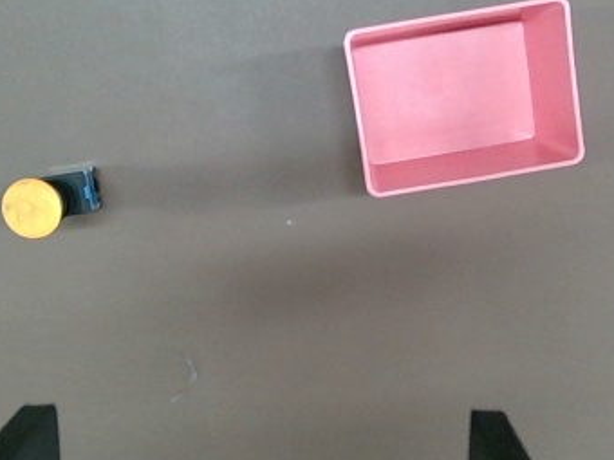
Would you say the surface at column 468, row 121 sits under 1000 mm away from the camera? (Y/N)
Y
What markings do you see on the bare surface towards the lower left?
There are a few faint, pale scuff marks on it.
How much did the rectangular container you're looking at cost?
I can't tell what it cost from a photo.
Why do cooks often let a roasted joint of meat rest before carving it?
Resting helps the meat hold on to its juices, so less runs out when it's cut.
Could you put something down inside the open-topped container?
Yes, it looks empty and open at the top.
